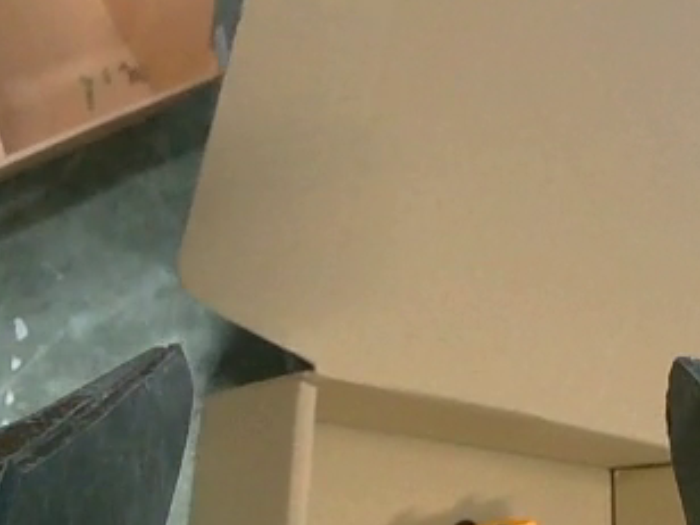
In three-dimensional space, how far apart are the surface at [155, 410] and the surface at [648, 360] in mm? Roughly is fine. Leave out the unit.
310
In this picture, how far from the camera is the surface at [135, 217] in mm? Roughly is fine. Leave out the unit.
325
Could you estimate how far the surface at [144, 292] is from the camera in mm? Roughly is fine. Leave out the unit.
322
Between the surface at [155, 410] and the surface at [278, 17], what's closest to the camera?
surface at [155, 410]
